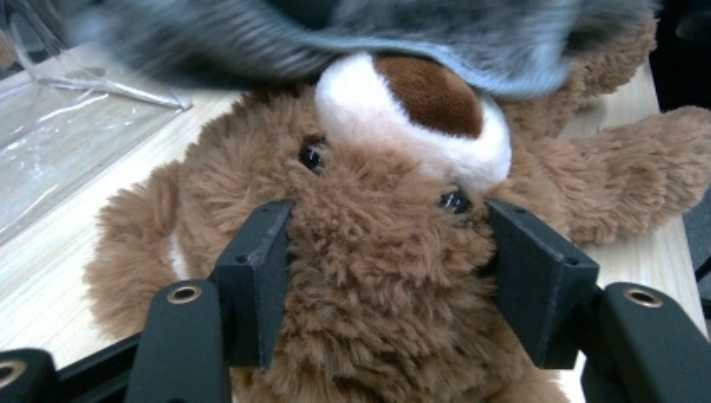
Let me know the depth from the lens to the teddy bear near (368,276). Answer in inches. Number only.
3.2
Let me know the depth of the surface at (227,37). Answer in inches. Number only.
4.1
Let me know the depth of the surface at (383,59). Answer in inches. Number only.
4.5
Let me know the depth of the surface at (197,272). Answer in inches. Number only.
3.7
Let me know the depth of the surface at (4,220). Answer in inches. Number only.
9.1
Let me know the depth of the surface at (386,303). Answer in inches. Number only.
3.1
